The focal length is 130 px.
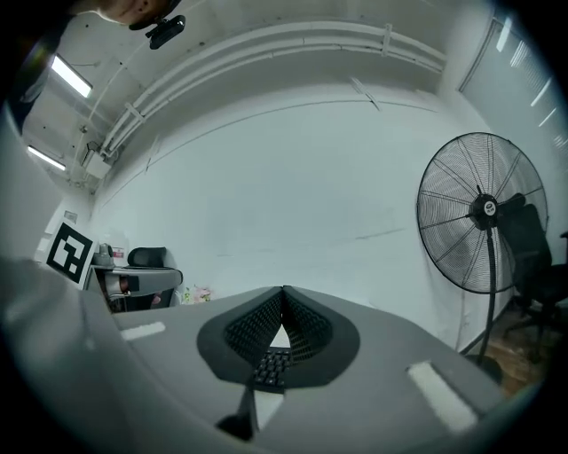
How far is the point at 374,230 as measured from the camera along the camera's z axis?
0.587 meters

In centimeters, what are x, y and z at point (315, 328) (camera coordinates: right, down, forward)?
(1.8, 6.2, 6.6)

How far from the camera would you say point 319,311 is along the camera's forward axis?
0.223ft

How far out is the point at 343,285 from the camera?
554 millimetres

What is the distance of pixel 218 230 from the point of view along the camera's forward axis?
0.731 meters

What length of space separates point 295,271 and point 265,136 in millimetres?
896

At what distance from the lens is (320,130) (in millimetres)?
780

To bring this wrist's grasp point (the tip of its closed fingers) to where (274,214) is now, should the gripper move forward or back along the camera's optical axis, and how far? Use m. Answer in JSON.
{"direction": "forward", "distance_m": 0.589}

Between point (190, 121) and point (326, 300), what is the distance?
6.675 ft

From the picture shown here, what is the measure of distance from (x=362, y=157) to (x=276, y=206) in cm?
58.9

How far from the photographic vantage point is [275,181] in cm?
74.1

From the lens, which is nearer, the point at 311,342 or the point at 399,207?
the point at 311,342

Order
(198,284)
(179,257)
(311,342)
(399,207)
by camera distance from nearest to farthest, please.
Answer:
(311,342), (399,207), (198,284), (179,257)

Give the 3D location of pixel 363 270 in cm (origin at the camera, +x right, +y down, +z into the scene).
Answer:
(36.7, 22.0, 55.3)

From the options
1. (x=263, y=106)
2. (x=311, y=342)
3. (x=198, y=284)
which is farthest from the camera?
(x=263, y=106)

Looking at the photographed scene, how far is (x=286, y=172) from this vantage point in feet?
2.437

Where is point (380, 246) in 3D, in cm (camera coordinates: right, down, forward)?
(46.3, 10.9, 56.4)

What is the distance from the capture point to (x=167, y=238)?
803 mm

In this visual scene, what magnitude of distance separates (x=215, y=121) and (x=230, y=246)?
121.9 centimetres

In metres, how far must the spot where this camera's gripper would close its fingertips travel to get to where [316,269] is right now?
0.537

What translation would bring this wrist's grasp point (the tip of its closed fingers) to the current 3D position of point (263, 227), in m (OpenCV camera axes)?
(-0.103, -0.033, 0.582)

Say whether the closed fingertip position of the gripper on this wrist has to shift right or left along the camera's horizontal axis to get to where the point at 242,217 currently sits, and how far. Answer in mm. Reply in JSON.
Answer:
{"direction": "left", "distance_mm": 223}

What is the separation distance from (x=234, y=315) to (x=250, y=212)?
68.7cm

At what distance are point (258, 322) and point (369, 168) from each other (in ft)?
2.834

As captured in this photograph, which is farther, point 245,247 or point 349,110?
point 349,110

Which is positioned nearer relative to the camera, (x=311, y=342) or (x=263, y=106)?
(x=311, y=342)

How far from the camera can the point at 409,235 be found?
542 millimetres
